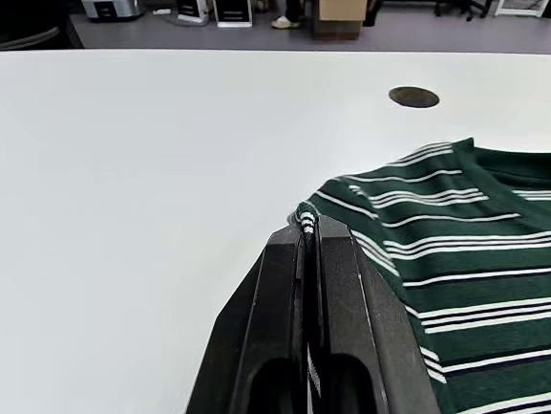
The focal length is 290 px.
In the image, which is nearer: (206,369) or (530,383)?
(206,369)

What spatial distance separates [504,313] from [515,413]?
0.145 ft

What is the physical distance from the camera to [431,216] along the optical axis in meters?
0.173

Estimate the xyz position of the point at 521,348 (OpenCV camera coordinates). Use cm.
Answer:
(11.3, 6.5, 12.3)

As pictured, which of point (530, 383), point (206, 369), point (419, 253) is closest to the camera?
point (206, 369)

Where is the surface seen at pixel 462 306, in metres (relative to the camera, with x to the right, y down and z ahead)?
(0.093, 0.049, 0.136)

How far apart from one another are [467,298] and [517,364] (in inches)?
1.29

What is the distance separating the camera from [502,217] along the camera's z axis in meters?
0.174

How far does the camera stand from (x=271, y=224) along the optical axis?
18.7 centimetres

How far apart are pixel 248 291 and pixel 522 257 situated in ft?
0.558

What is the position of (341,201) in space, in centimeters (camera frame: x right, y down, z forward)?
(4.2, -0.4, 18.3)

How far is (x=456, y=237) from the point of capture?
0.161 meters

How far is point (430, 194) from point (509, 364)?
0.108 metres

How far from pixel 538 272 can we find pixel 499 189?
0.212ft

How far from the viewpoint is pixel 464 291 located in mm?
141

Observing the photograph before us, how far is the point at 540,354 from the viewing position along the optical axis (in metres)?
0.120

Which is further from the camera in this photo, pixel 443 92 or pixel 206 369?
pixel 443 92

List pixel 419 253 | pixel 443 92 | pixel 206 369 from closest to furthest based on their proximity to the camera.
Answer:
pixel 206 369, pixel 419 253, pixel 443 92

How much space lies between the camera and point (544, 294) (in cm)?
13.9

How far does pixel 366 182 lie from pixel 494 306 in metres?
0.104

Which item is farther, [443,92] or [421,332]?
[443,92]

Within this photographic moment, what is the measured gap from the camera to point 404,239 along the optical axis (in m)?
0.165

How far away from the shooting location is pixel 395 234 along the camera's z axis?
0.169 m
